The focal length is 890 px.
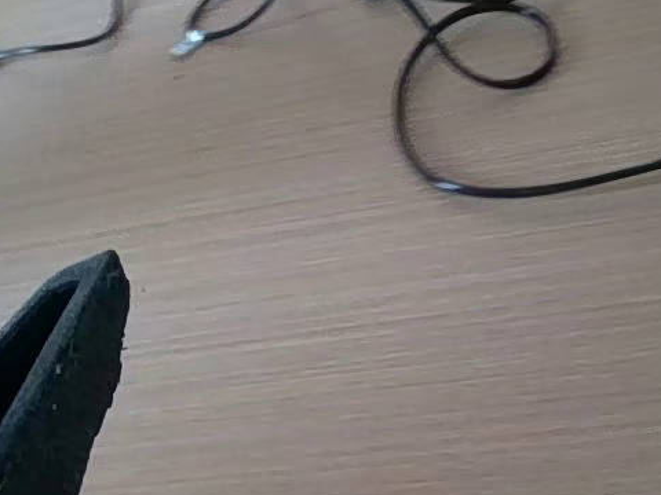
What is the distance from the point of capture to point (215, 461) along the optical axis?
0.964ft

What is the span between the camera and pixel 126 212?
0.397 metres

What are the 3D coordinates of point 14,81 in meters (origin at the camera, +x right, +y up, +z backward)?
(-0.171, 0.090, -0.505)

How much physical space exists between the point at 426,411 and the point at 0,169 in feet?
0.901

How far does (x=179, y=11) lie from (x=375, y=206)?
0.211 metres

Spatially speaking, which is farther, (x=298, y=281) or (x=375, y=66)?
(x=375, y=66)

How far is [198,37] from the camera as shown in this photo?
472 mm

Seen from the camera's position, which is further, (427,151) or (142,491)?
(427,151)

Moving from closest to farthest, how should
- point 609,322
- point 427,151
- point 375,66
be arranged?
point 609,322 < point 427,151 < point 375,66

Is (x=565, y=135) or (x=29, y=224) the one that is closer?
(x=565, y=135)

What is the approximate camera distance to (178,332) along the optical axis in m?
0.339

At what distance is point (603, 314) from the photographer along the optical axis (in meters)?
0.282

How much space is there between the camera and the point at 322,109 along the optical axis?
1.319 feet

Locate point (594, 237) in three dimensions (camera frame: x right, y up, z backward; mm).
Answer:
(92, 4, -304)

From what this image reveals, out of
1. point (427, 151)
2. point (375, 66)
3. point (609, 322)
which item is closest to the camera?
point (609, 322)

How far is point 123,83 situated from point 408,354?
24.7cm

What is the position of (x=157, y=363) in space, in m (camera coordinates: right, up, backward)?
(-0.063, -0.043, -0.332)

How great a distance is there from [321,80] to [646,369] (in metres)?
0.215

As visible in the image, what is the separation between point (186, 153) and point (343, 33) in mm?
96

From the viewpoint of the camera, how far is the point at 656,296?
0.279 m

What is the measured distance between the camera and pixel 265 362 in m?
0.315

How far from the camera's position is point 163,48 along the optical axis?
480 mm
